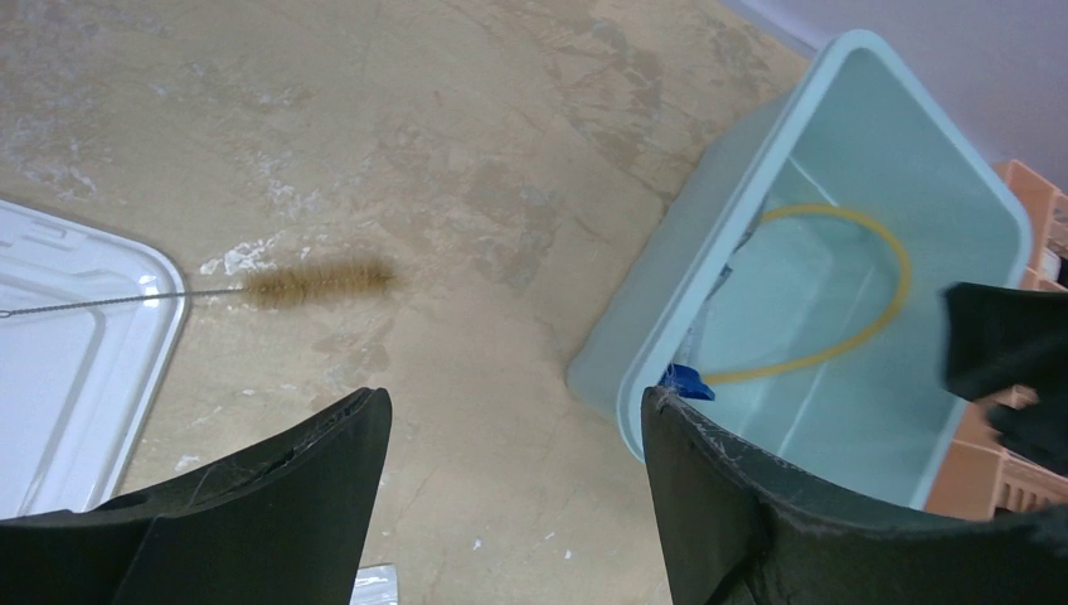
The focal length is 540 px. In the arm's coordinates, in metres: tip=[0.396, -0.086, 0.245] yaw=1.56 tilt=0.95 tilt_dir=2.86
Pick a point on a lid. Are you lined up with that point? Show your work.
Lid: at (83, 358)
Going straight down, the gripper lands at: (408, 365)
Error right in the image ≈ -0.175 m
Error up in the image ≈ 0.006 m
Image right, in the arm's axes = (cos(yaw), sin(yaw)) = (cos(1.56), sin(1.56)) = (0.011, 1.000)
Image up, in the arm's axes = (-sin(yaw), cos(yaw)) = (-1.000, 0.011)
Move = error right * image right + error up * image up = -0.175 * (0.011, 1.000) + 0.006 * (-1.000, 0.011) = (-0.008, -0.175) m
Goal = tip + move = (0.396, -0.086) + (-0.008, -0.175) = (0.388, -0.261) m
Distance to move = sqrt((-0.008)^2 + (-0.175)^2) = 0.175 m
Lined up (within 0.02 m)? 0.175 >= 0.02, so no
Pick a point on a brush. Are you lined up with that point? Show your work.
Brush: at (328, 280)
Going straight down, the gripper lands at: (408, 365)
Error right in the image ≈ -0.052 m
Error up in the image ≈ 0.055 m
Image right, in the arm's axes = (cos(yaw), sin(yaw)) = (cos(1.56), sin(1.56)) = (0.011, 1.000)
Image up, in the arm's axes = (-sin(yaw), cos(yaw)) = (-1.000, 0.011)
Move = error right * image right + error up * image up = -0.052 * (0.011, 1.000) + 0.055 * (-1.000, 0.011) = (-0.056, -0.051) m
Goal = tip + move = (0.396, -0.086) + (-0.056, -0.051) = (0.340, -0.137) m
Distance to move = sqrt((-0.056)^2 + (-0.051)^2) = 0.076 m
Lined up (within 0.02 m)? 0.076 >= 0.02, so no
